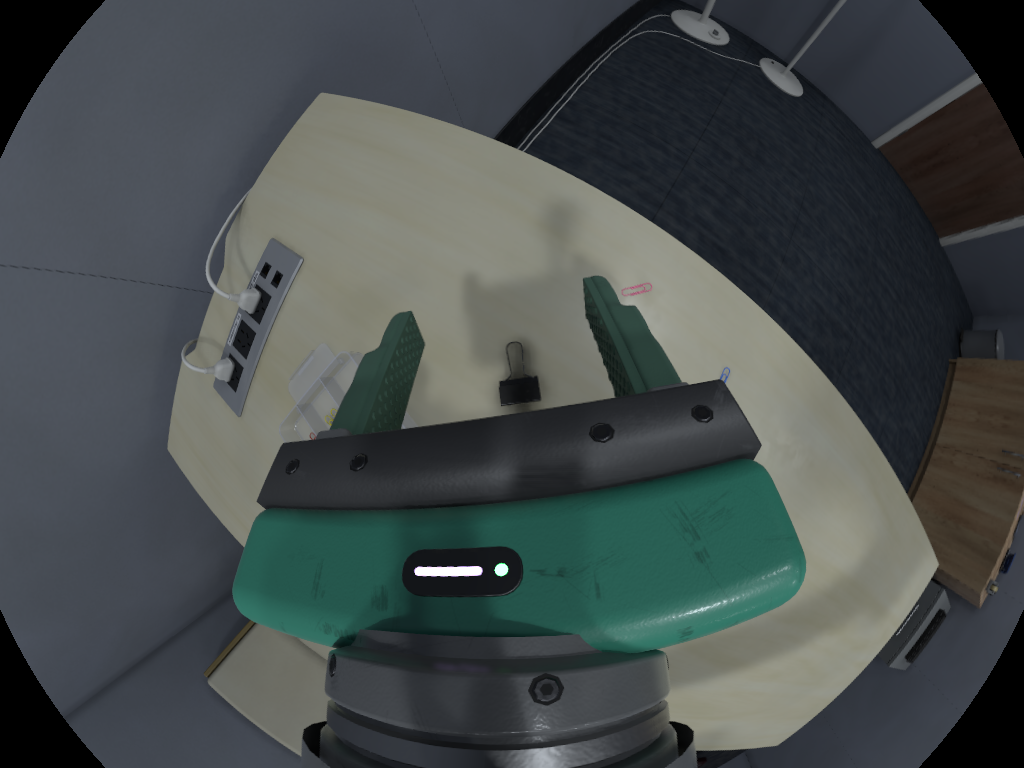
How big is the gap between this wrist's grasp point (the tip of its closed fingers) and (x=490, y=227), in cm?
16.3

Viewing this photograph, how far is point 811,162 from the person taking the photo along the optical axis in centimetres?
83.8

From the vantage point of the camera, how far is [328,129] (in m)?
0.28

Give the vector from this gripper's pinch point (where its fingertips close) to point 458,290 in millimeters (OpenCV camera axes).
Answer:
(-40, -48, 131)

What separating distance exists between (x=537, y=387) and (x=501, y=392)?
2.9cm

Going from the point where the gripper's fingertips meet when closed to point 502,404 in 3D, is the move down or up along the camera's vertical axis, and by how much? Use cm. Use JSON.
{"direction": "down", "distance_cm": 4.9}

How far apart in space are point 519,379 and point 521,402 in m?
0.02

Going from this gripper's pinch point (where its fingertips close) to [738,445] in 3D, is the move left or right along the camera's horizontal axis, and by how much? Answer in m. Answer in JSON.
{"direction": "right", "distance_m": 0.047}

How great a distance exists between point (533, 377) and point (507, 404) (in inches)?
1.20

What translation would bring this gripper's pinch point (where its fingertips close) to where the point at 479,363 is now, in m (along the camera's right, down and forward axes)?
(-0.022, 0.015, 0.134)

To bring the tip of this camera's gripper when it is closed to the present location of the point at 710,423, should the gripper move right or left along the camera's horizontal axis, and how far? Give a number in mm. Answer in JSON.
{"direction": "right", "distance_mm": 43}

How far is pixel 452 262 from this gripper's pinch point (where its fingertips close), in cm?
15.6

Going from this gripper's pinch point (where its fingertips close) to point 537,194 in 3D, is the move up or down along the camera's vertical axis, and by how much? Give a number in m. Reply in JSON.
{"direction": "up", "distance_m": 0.136}

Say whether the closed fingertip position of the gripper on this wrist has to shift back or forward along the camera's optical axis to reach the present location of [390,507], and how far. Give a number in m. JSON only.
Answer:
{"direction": "back", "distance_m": 0.091}

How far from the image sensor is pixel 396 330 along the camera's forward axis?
0.14m

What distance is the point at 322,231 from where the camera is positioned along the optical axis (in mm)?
289

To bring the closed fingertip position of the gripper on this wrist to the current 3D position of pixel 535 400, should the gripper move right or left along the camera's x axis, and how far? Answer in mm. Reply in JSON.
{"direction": "right", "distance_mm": 24}

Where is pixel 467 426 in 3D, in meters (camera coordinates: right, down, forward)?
(-0.009, 0.009, 0.068)

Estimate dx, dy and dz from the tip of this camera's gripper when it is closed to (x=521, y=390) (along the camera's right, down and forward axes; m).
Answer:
(0.013, 0.038, 0.117)

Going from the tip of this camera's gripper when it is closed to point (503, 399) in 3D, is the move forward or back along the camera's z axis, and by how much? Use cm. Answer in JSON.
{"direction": "forward", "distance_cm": 11.8}
